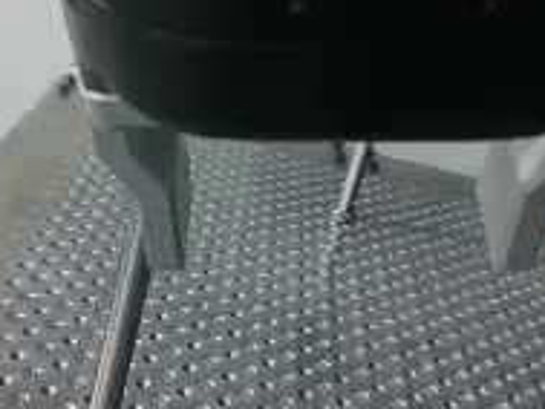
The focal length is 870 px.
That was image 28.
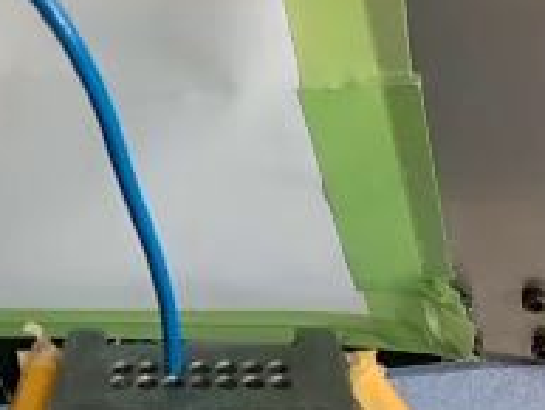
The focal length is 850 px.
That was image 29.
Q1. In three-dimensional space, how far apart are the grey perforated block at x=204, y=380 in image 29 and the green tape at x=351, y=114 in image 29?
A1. Around 21.3 cm, point to point.

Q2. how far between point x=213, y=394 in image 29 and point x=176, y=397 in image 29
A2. About 0.5 cm, straight-line.

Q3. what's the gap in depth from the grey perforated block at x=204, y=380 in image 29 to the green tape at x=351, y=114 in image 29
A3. Just about 20.1 cm.

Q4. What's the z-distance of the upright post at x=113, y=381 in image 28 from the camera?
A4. Its depth is about 32.7 cm.

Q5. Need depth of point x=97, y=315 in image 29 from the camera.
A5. About 45.8 cm.

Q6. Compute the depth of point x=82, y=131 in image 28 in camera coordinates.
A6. I'd estimate 67.3 cm.

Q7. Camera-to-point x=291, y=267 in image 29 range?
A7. Depth: 38.8 cm.

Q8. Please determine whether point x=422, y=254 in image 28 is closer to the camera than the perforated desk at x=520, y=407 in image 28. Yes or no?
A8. No.

